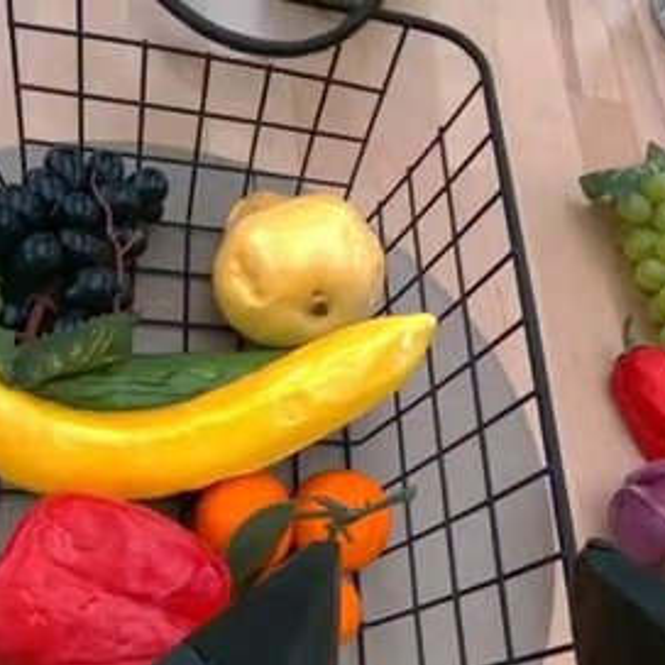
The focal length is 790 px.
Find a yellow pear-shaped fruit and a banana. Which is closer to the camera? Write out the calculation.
Yellow pear-shaped fruit: pixel (294, 265), depth: about 33.4 cm
Banana: pixel (182, 416), depth: about 27.9 cm
Comparison: 27.9 < 33.4
Answer: banana
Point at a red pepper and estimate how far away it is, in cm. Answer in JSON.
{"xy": [94, 595], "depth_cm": 25.1}
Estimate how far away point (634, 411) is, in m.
0.43
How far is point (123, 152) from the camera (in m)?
0.39
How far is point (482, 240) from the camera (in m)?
0.46
